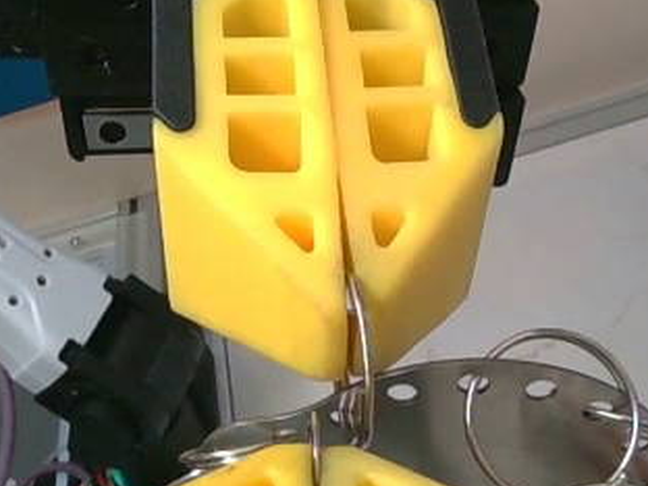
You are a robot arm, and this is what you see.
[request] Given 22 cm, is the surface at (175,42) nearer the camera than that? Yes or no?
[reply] yes
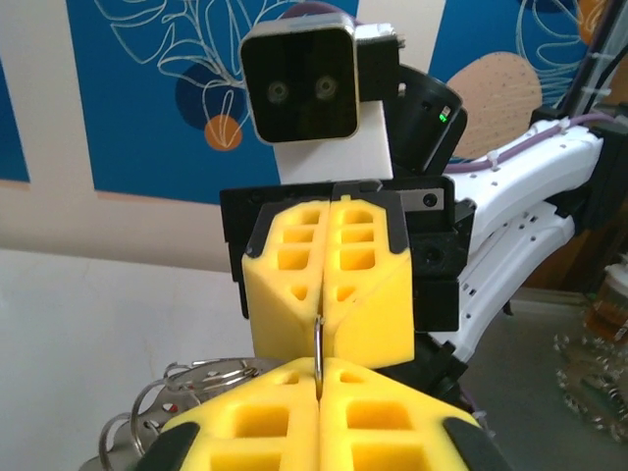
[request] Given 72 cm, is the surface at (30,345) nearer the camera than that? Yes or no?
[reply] yes
